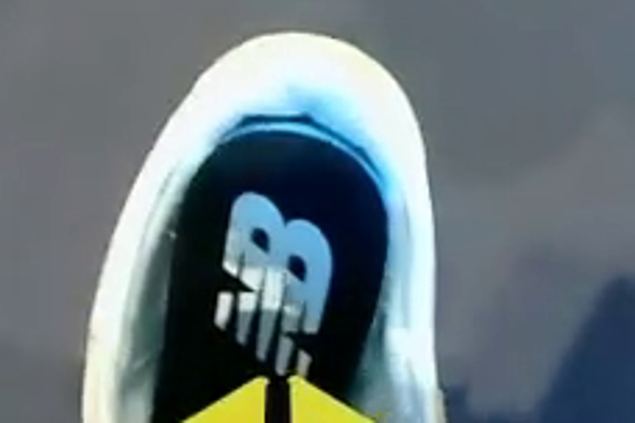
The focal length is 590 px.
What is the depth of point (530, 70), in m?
0.251
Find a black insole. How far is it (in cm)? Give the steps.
Pixel: (282, 232)
Edge pixels: (171, 271), (379, 294)
Apparent size = √((379 − 171)² + (294 − 271)²) = 209 px
True size ≈ 5.5 cm
Depth = focal length × true size ÷ apparent size = 590 × 5.5 ÷ 209 = 15.5 cm
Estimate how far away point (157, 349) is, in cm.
14.7
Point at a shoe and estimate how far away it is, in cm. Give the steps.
Pixel: (288, 157)
Edge pixels: (92, 306), (431, 287)
Apparent size = √((431 − 92)² + (306 − 287)²) = 340 px
True size ≈ 8.8 cm
Depth = focal length × true size ÷ apparent size = 590 × 8.8 ÷ 340 = 15.3 cm
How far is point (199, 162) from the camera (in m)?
0.147
